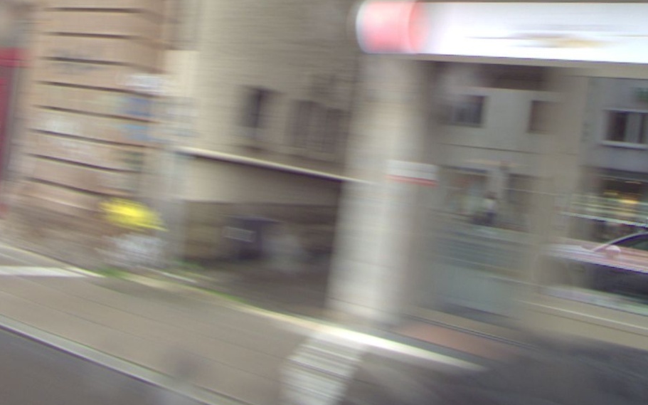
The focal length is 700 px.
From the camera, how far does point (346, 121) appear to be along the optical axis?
12.1 meters

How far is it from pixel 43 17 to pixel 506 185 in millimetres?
6017

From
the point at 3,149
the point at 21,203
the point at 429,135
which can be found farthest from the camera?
the point at 3,149

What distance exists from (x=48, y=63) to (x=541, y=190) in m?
5.97

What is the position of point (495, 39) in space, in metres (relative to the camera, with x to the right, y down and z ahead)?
(1.50, -1.37, 6.07)

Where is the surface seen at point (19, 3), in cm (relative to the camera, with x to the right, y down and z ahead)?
(-384, -241, 876)

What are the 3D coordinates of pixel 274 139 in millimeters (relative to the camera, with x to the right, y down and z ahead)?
(-742, -916, 10420)

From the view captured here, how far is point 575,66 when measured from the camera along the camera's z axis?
5656mm

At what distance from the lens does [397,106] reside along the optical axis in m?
6.50

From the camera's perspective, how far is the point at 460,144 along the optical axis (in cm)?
778

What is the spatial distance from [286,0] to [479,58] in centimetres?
476

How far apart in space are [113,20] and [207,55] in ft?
4.53

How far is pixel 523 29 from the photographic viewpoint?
5.94 metres

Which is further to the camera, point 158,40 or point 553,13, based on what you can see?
point 158,40

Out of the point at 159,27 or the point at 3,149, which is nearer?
the point at 159,27

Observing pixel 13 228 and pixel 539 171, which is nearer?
pixel 539 171

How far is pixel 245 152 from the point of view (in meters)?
9.90

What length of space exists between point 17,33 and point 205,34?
3.10m

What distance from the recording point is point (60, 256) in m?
8.08

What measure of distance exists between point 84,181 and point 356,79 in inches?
220

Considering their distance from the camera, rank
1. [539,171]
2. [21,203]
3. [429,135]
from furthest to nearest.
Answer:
1. [21,203]
2. [429,135]
3. [539,171]

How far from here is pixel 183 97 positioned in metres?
8.72

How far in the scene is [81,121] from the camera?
8.16m
